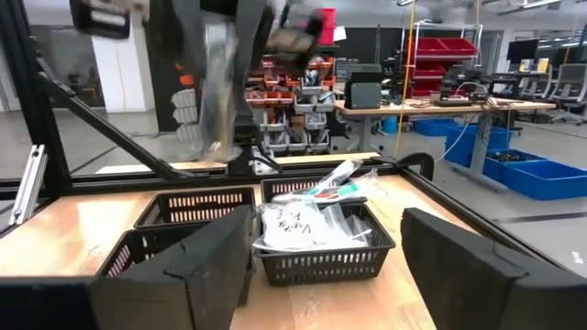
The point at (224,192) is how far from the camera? Maybe 48.3 centimeters.
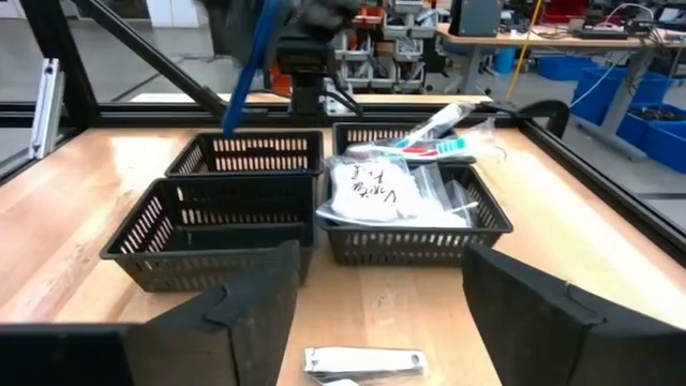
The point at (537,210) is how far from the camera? Maybe 39.0 centimeters.
